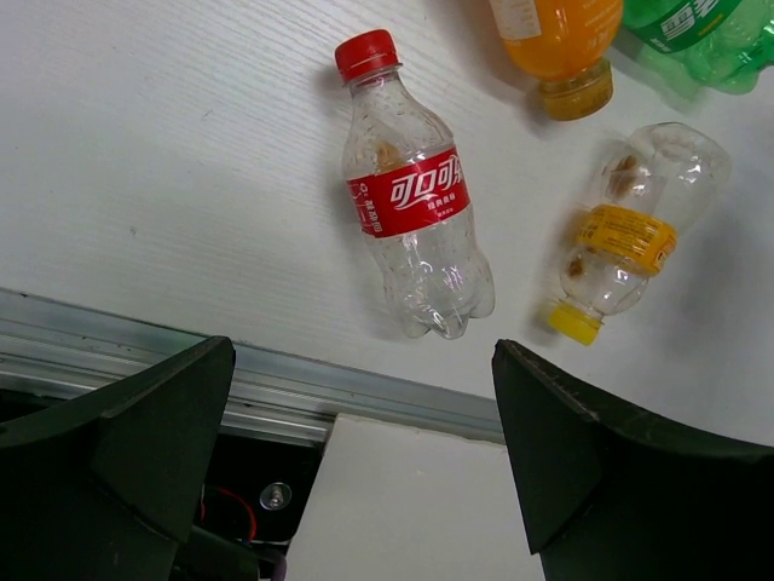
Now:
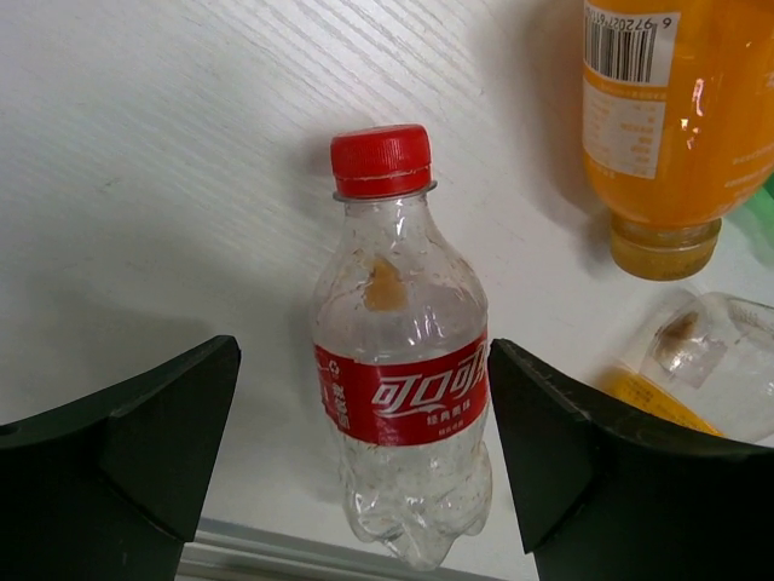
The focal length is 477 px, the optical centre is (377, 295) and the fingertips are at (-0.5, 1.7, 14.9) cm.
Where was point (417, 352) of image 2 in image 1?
[410, 158]
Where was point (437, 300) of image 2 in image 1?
[416, 127]
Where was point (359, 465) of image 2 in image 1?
[394, 258]
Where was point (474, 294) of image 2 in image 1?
[439, 124]
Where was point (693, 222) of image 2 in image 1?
[583, 61]
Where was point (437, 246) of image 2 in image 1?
[409, 99]
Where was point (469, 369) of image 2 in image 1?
[448, 171]
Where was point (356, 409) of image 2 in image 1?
[382, 211]
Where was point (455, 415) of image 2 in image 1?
[446, 203]
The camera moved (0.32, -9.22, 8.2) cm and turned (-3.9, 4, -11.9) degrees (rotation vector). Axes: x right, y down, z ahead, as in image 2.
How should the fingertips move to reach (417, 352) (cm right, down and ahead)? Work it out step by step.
In image 1: (410, 158)
Lens distortion: small
Without the rotation = (410, 158) rotated by (3.9, -4, 11.9) degrees = (409, 130)
Parallax in y = 130 − 352 = -222 px
Pixels from centre = 130 − 295 = -165 px
Depth = (focal length × move down − pixels from centre × move ahead) ÷ parallax = (477 × (-9.22) − (-165) × 8.2) ÷ (-222) = (-4397.94 − (-1353)) ÷ (-222) = -3044.94 ÷ (-222) = 13.7 cm
Right of the camera = (x − centre x) × depth ÷ focal length = (417 − 377) × 13.7 ÷ 477 = 1.1 cm
Down from the camera = (y − centre y) × depth ÷ focal length = (352 − 295) × 13.7 ÷ 477 = 1.6 cm
From the fingertips = (right, down, depth) − fingertips = (1.1, 1.6, 13.7) − (-0.5, 1.7, 14.9) = (1.6, -0.1, -1.2) cm
Between the fingers? yes
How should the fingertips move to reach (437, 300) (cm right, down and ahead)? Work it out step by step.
In image 1: (416, 127)
Lens distortion: small
Without the rotation = (416, 127) rotated by (3.9, -4, 11.9) degrees = (421, 99)
Parallax in y = 99 − 300 = -201 px
Pixels from centre = 99 − 295 = -196 px
Depth = (focal length × move down − pixels from centre × move ahead) ÷ parallax = (477 × (-9.22) − (-196) × 8.2) ÷ (-201) = (-4397.94 − (-1607.2)) ÷ (-201) = -2790.74 ÷ (-201) = 13.9 cm
Right of the camera = (x − centre x) × depth ÷ focal length = (437 − 377) × 13.9 ÷ 477 = 1.7 cm
Down from the camera = (y − centre y) × depth ÷ focal length = (300 − 295) × 13.9 ÷ 477 = 0.1 cm
From the fingertips = (right, down, depth) − fingertips = (1.7, 0.1, 13.9) − (-0.5, 1.7, 14.9) = (2.2, -1.6, -1.0) cm
Between the fingers? maybe
